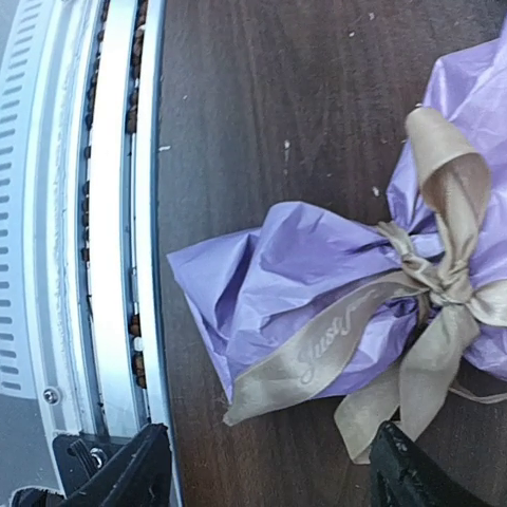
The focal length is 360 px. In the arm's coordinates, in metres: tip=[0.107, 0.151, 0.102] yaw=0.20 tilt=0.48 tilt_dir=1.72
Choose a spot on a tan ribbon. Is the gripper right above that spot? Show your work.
Tan ribbon: at (454, 179)
Where the gripper would land: (267, 399)
Error right in the picture ≈ 0.069 m
Error up in the picture ≈ 0.081 m
Picture right, in the arm's axes = (cos(yaw), sin(yaw)) = (cos(0.20), sin(0.20)) = (0.980, 0.199)
Picture up, in the arm's axes = (-sin(yaw), cos(yaw)) = (-0.199, 0.980)
Move = error right × picture right + error up × picture up = 0.069 × (0.980, 0.199) + 0.081 × (-0.199, 0.980) = (0.052, 0.093) m
Goal = tip + move = (0.107, 0.151) + (0.052, 0.093) = (0.159, 0.244) m
Length of the move = √(0.052² + 0.093²) = 0.107 m
Lined up (within 0.02 m)? 0.107 ≥ 0.02, so no
